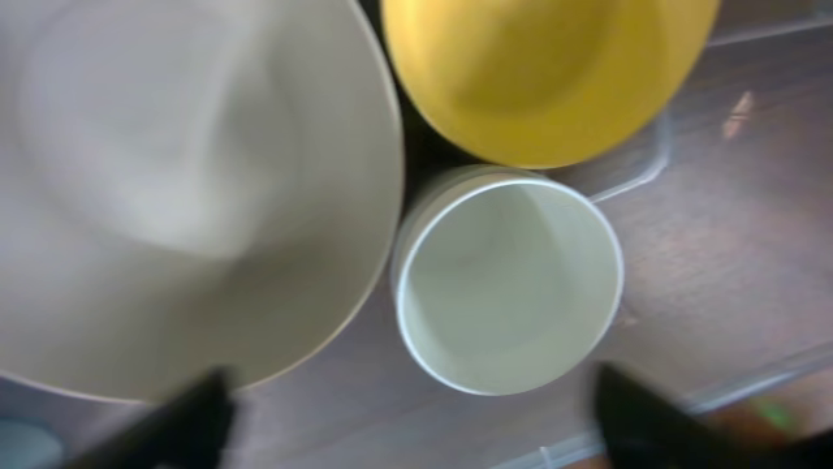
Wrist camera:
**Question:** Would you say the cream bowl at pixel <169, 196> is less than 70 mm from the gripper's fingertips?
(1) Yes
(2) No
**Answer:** (2)

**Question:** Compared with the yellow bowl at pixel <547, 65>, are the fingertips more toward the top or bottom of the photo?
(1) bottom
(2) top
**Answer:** (1)

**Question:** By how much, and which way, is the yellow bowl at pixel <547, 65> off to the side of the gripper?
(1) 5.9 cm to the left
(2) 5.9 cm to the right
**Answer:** (2)

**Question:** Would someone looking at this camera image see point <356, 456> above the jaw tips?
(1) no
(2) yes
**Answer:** (1)

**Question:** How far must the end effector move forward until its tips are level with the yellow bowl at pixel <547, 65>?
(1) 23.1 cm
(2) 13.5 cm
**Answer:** (2)

